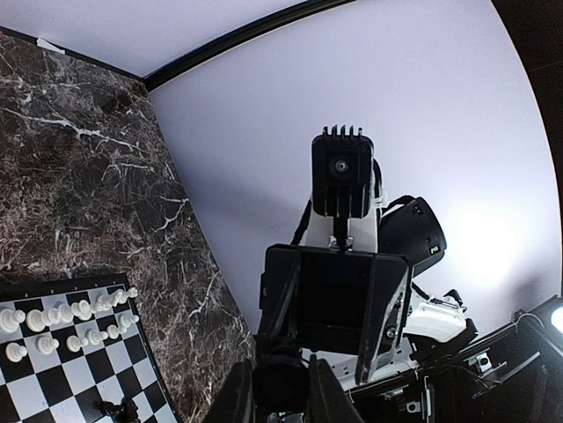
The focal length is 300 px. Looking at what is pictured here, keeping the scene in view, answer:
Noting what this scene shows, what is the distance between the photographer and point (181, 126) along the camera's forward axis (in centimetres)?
70.5

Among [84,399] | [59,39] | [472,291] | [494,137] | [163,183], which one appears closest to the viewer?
[84,399]

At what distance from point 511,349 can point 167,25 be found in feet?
4.022

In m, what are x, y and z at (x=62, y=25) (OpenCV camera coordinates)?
(-0.326, -0.289, 0.324)

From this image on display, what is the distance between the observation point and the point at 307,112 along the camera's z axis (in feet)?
2.187

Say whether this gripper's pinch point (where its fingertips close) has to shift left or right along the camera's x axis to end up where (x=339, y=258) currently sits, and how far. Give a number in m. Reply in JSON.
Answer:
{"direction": "right", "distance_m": 0.037}

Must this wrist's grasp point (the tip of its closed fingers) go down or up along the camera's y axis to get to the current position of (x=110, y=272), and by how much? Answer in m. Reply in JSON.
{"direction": "down", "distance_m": 0.022}

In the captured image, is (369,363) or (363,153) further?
(363,153)

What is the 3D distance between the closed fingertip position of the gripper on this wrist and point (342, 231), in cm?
11.5

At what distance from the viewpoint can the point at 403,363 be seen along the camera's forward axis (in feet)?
1.486

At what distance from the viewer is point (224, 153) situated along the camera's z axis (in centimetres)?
70.3

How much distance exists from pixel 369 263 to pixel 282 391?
4.35 inches

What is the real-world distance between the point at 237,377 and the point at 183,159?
0.694 metres

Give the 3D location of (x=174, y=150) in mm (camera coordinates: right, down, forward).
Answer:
(-246, -154, 714)

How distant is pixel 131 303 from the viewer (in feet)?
1.107

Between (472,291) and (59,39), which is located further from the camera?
(472,291)

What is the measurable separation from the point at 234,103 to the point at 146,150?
25.0 cm

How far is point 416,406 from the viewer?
2.509 feet

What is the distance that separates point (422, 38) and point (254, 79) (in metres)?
0.434

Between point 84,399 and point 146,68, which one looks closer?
point 84,399

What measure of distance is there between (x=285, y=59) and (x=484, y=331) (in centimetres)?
92.1

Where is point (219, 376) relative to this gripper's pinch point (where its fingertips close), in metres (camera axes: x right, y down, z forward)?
(-0.099, 0.238, 0.387)

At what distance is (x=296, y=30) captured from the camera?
0.638m

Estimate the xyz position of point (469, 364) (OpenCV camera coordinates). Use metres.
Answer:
(0.575, 0.445, 0.683)

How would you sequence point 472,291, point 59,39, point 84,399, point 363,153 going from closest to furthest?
point 363,153 → point 84,399 → point 59,39 → point 472,291

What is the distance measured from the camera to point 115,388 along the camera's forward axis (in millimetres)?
250

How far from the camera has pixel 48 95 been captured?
12.23 inches
